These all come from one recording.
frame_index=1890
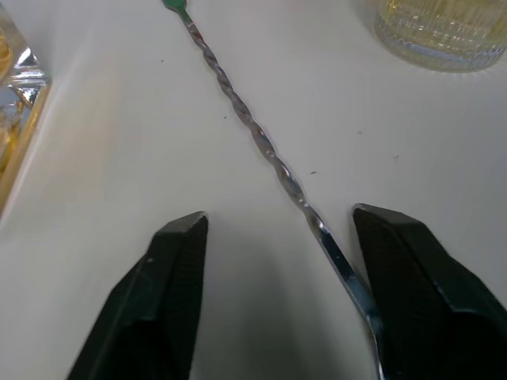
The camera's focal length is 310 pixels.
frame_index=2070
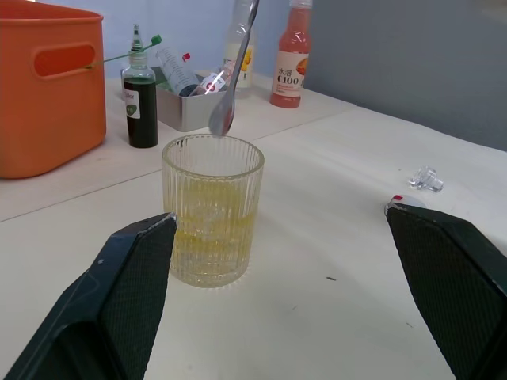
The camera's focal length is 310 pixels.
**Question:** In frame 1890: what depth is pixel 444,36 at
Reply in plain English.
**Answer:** Roughly 0.143 m.

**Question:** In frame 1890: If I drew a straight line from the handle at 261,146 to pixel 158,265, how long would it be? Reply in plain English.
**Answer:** It's about 0.067 m.

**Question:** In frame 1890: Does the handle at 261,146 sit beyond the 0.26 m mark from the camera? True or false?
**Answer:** false

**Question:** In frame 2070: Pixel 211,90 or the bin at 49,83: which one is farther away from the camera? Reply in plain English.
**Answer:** Pixel 211,90 is further away.

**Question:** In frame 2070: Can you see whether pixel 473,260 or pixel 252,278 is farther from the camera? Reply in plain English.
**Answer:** It would be pixel 252,278.

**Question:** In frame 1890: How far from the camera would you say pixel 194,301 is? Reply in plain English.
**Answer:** Pixel 194,301 sits about 0.073 m away.

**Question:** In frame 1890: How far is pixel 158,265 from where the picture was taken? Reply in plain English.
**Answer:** Close to 0.065 m.

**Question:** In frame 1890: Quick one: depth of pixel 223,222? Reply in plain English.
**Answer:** Somewhere near 0.101 m.

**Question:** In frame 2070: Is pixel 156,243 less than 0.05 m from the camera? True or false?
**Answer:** false

